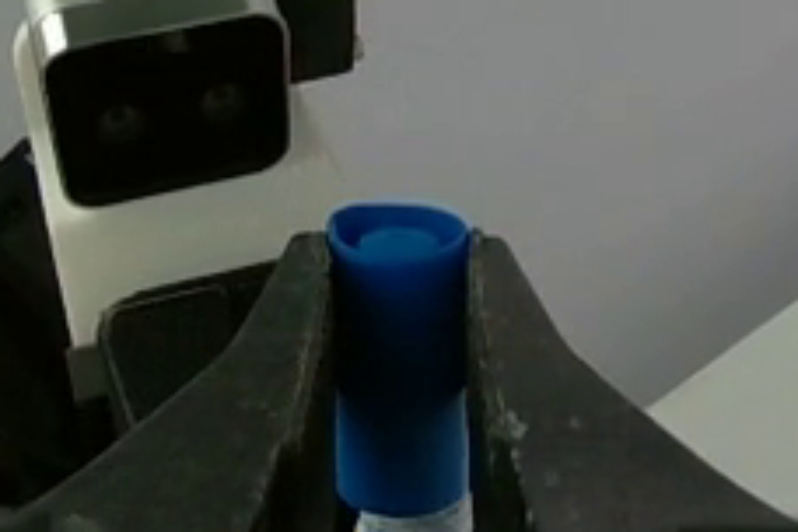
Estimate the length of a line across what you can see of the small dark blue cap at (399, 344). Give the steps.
True size ≈ 3.3 cm
Edge pixels: (399, 204), (399, 516)
Apparent size = 516 - 204 = 312 px
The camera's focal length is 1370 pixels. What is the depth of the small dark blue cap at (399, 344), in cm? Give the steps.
Depth = focal length * true size / apparent size = 1370 * 3.3 / 312 = 14.5 cm
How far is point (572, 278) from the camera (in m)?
0.814
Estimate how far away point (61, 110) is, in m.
0.229
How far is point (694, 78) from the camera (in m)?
0.804
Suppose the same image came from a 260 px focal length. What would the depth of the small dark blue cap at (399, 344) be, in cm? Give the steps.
Depth = focal length * true size / apparent size = 260 * 3.3 / 312 = 2.8 cm
